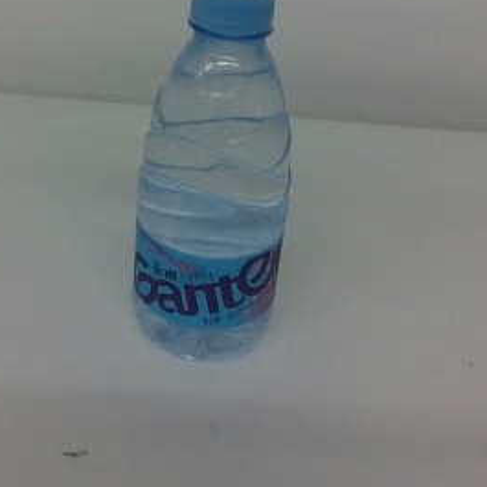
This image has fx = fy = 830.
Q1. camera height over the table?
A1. It's 10.5 inches up.

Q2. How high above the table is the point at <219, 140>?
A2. It's 4.6 inches up.

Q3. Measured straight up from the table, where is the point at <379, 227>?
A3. It's 0.0 inches up.

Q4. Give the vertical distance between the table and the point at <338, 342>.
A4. It's 0.0 inches up.

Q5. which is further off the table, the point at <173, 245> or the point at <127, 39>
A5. The point at <173, 245> is higher.

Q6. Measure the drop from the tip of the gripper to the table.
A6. I'd estimate 7.1 inches.

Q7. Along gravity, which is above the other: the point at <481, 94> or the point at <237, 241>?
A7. It's the point at <237, 241>.

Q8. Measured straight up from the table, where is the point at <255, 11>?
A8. It's 6.7 inches up.

